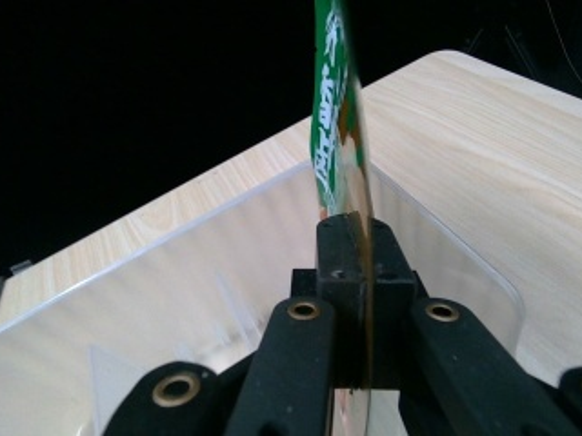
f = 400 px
Tell me the distance from the viewpoint to the spot at 130,322.
a) 651 mm
b) 221 mm
c) 379 mm
d) 1119 mm
b
Along the viewing direction, how far away is the spot at 531,46?
a) 1699 mm
b) 1106 mm
c) 2612 mm
b
Looking from the camera, how much further away is the spot at 419,233 than the spot at 337,289?
a) 108 mm
b) 285 mm
c) 67 mm
d) 176 mm
a
What distance separates the spot at 93,327 from the camera?
a) 129 mm
b) 213 mm
b
From the camera, how far is the spot at 264,273?
a) 54 mm
b) 25 mm
c) 242 mm
d) 114 mm
c
Compute the depth of the spot at 450,89 in camera coordinates.
a) 378 mm
b) 119 mm
c) 675 mm
d) 212 mm
a
